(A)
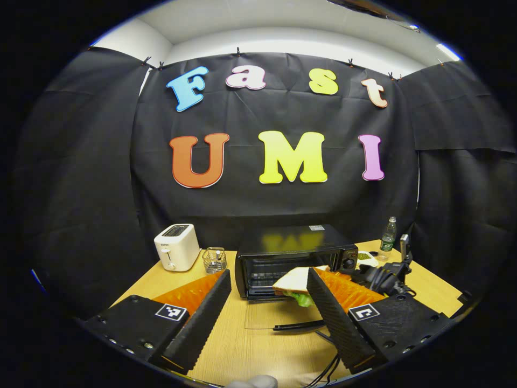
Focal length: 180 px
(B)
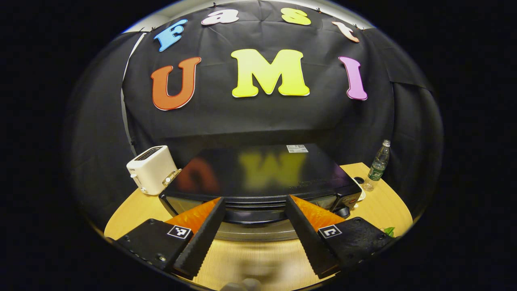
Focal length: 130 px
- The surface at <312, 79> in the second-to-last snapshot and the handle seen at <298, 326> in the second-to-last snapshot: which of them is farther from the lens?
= surface at <312, 79> in the second-to-last snapshot
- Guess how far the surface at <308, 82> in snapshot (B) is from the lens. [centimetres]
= 45.3
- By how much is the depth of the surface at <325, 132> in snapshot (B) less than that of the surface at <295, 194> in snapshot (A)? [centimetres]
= 24.5
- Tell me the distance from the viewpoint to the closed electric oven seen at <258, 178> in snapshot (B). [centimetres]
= 18.7
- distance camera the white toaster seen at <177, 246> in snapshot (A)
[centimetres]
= 51.6
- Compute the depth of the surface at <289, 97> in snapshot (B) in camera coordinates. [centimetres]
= 47.4
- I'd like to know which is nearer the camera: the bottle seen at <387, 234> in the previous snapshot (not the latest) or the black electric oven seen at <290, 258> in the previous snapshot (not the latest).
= black electric oven
